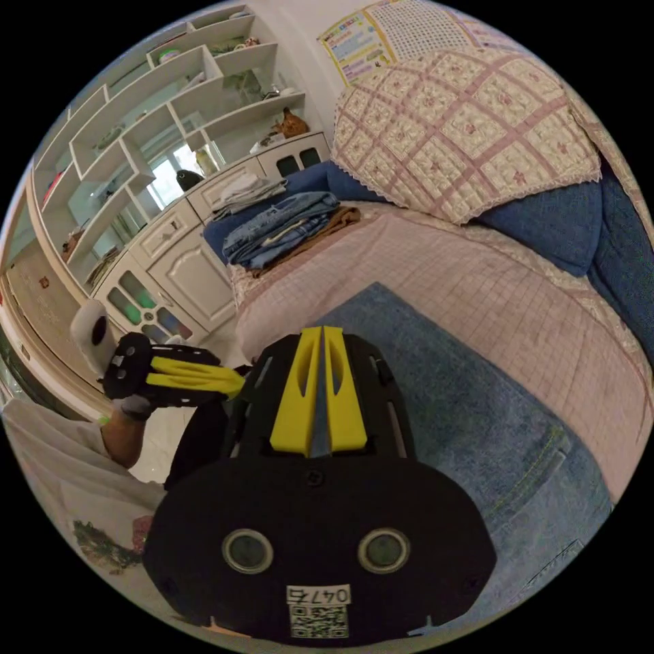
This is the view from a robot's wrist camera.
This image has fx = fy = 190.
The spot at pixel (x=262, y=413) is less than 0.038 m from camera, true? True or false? False
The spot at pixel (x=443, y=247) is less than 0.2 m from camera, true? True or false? False
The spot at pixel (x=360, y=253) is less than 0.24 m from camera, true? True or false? False
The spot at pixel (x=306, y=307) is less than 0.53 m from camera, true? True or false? True
